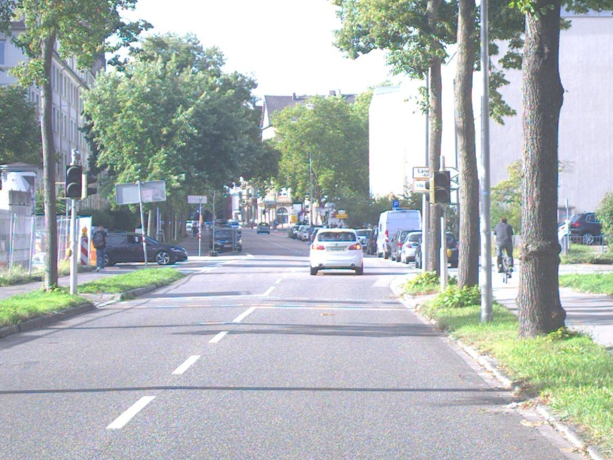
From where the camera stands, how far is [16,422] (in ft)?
49.7

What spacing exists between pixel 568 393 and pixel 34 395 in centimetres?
507

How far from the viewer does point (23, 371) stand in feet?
68.8

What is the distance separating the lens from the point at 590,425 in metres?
14.3

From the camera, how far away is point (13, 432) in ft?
46.8

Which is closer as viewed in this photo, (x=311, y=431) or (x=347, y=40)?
(x=311, y=431)

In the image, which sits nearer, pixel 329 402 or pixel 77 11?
pixel 329 402

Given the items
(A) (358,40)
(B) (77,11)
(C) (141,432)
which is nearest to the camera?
(C) (141,432)

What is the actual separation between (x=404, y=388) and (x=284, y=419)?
140 inches

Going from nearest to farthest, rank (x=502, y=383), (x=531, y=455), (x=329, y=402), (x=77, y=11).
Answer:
(x=531, y=455)
(x=329, y=402)
(x=502, y=383)
(x=77, y=11)

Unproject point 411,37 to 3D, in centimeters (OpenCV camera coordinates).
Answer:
(272, -494, 4798)

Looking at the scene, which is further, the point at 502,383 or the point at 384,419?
the point at 502,383

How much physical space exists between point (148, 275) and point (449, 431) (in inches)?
1569

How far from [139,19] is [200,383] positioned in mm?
18919

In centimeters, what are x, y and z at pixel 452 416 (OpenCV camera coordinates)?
(124, 156, 1564)

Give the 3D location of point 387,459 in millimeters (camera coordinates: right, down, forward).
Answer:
(547, 1536, 12481)

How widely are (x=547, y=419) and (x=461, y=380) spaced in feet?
13.4

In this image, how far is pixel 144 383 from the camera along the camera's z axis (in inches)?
747

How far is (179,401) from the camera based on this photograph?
1669 centimetres

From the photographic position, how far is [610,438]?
13.0 meters

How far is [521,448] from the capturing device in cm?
1304

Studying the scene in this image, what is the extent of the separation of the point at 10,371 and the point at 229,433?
742 centimetres

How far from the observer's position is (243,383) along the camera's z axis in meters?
19.0
